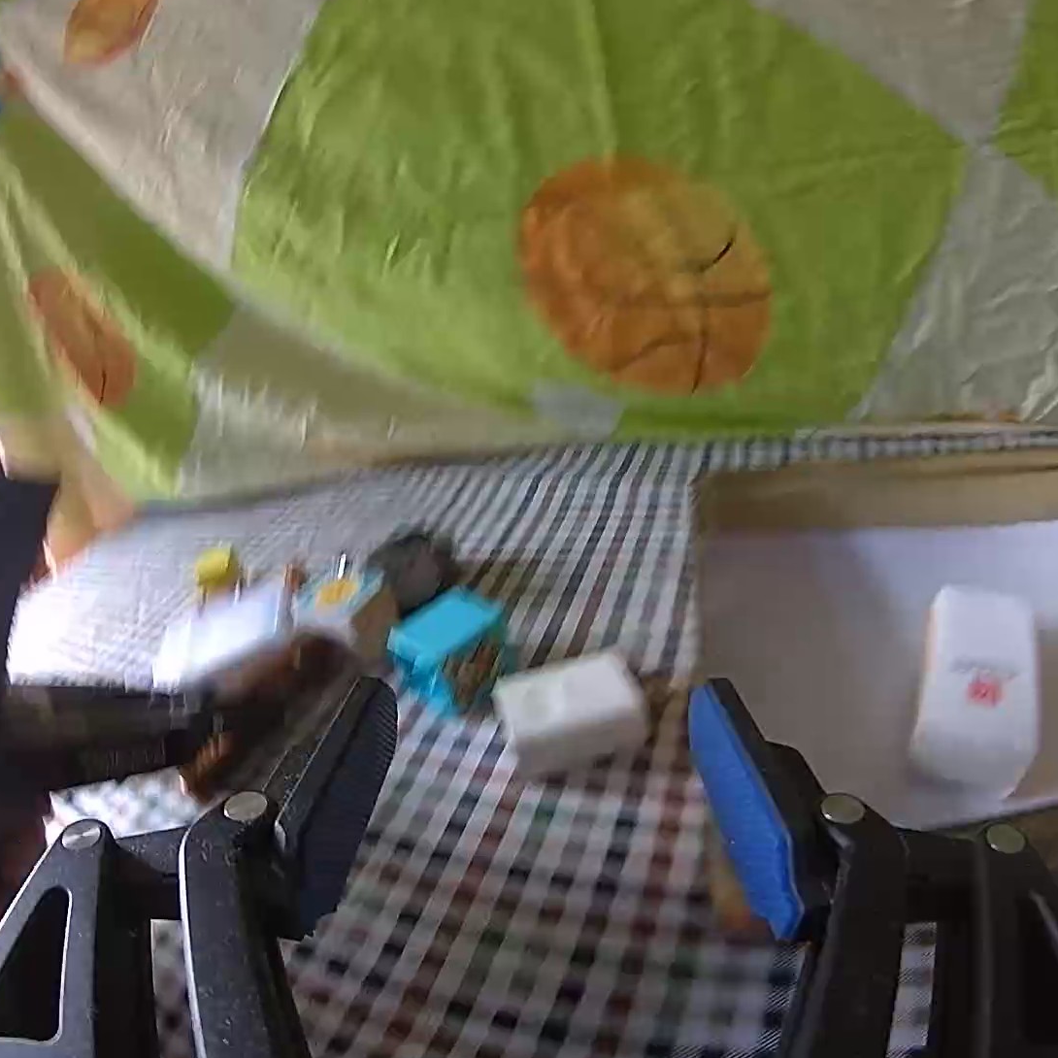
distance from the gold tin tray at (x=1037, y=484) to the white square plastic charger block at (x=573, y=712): 27.6 cm
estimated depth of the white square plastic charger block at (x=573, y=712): 19.2 cm
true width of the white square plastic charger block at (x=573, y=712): 4.7 cm
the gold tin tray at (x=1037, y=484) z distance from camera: 23.9 cm
